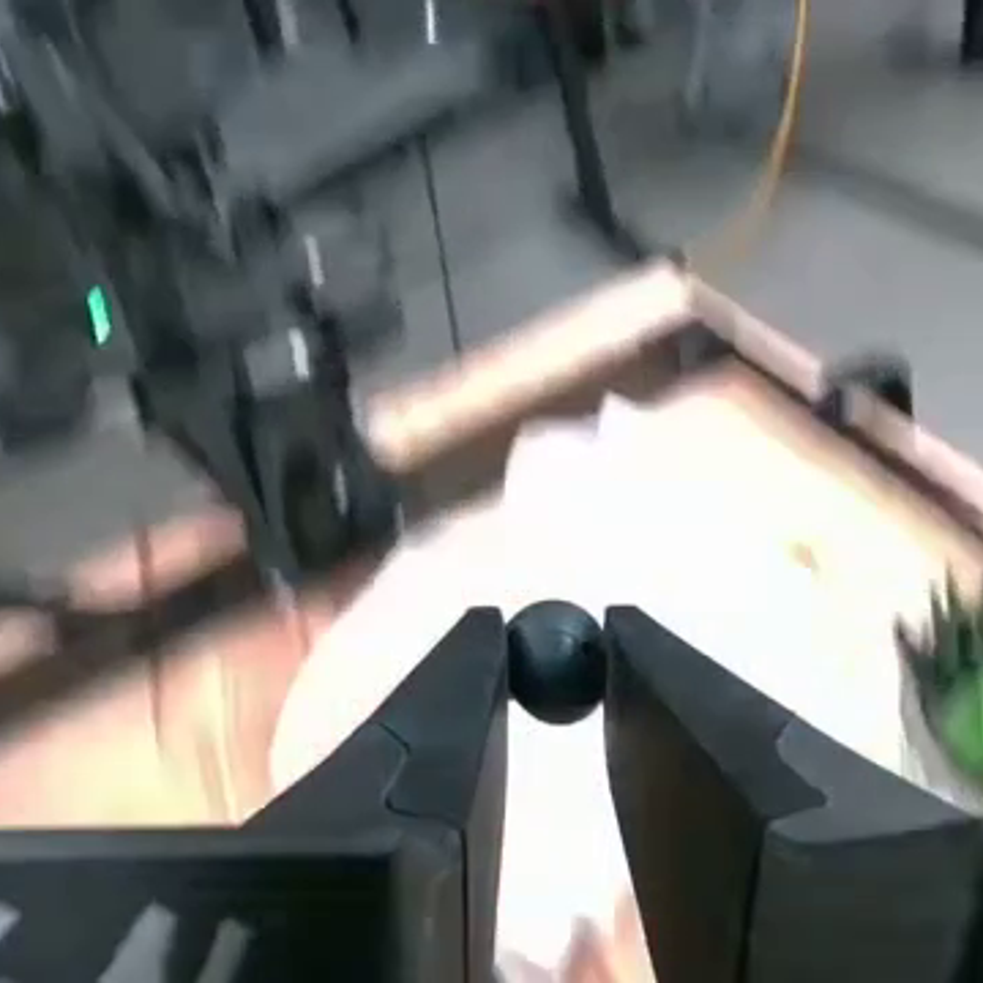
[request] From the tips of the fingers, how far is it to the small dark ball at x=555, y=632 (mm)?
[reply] I estimate 6 millimeters.
